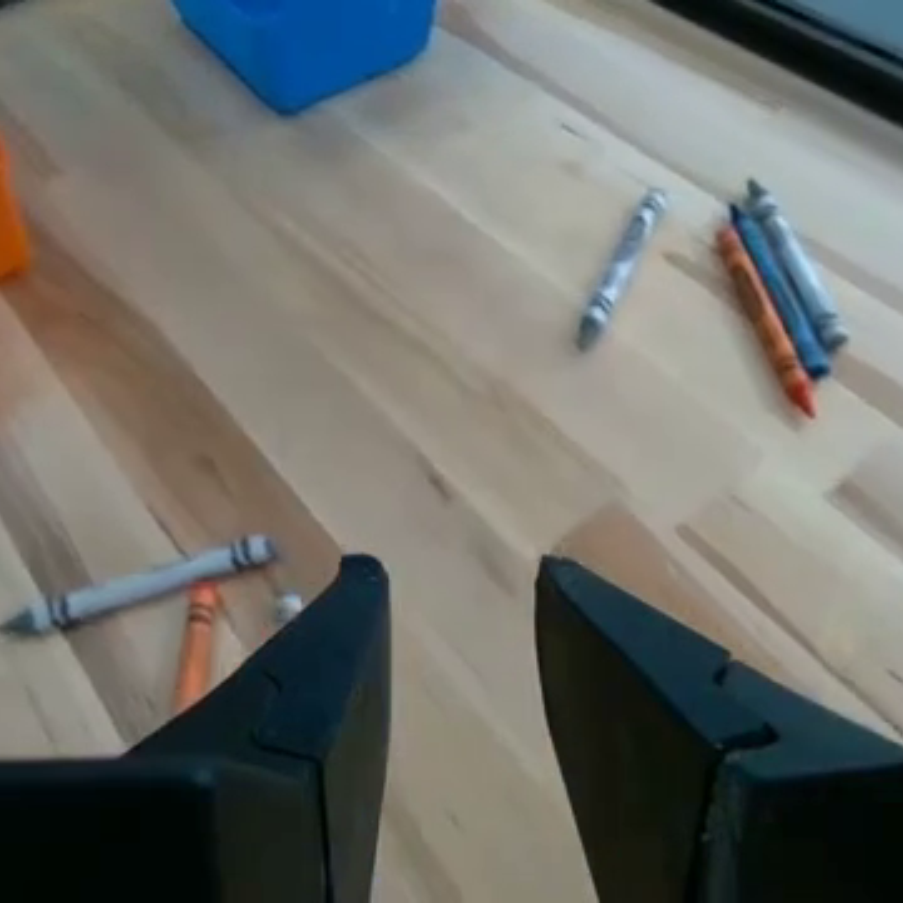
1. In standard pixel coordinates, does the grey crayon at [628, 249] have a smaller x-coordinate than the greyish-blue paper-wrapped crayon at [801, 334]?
yes
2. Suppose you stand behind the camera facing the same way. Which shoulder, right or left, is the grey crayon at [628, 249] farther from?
left
